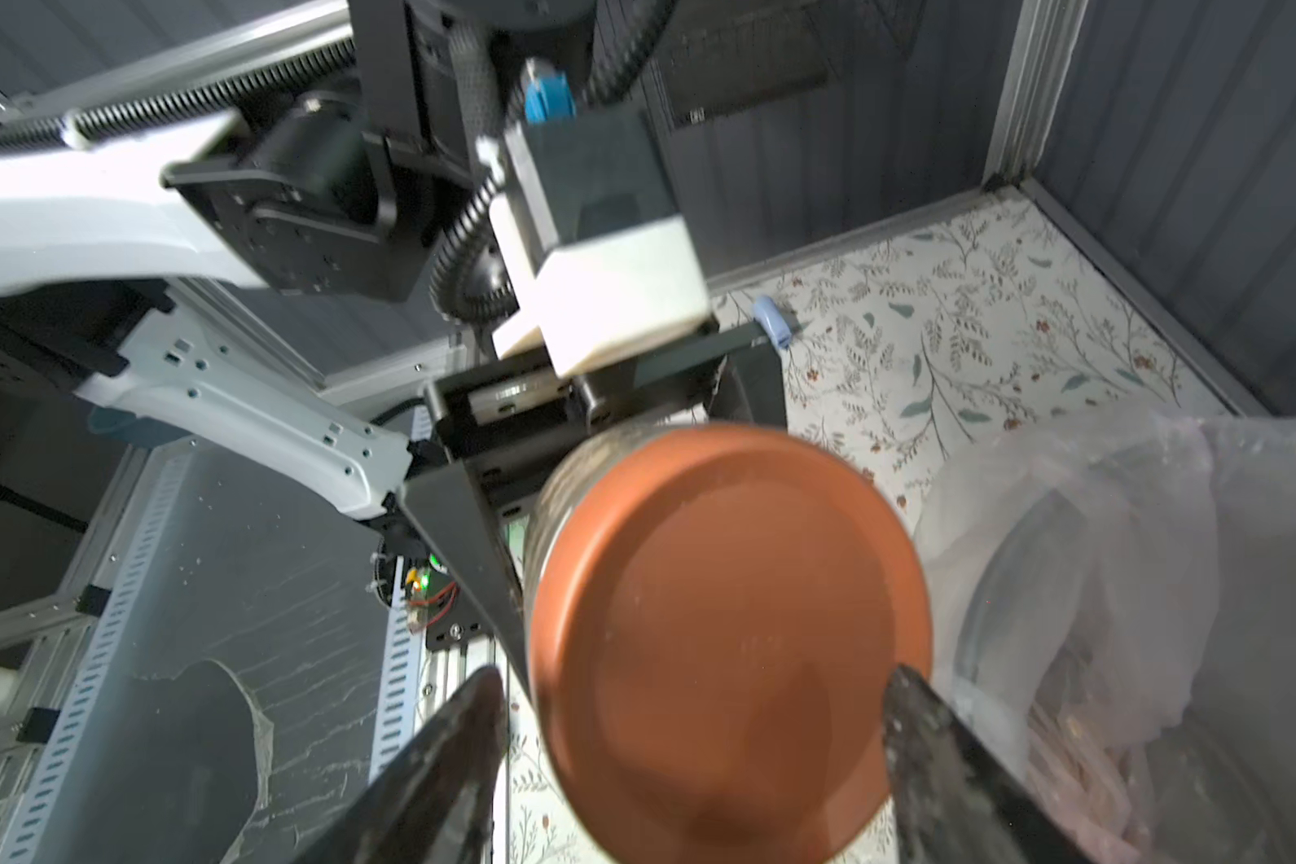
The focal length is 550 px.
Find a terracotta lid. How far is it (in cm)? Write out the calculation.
Position in the image: (731, 607)
Endpoints: (529, 653), (931, 653)
Size in pixels = 931 - 529 = 402 px
True size ≈ 7.7 cm
Distance from the camera = focal length · true size / size in pixels = 550 · 7.7 / 402 = 10.5 cm
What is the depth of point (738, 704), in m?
0.099
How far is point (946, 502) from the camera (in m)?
0.253
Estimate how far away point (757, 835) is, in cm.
9.9
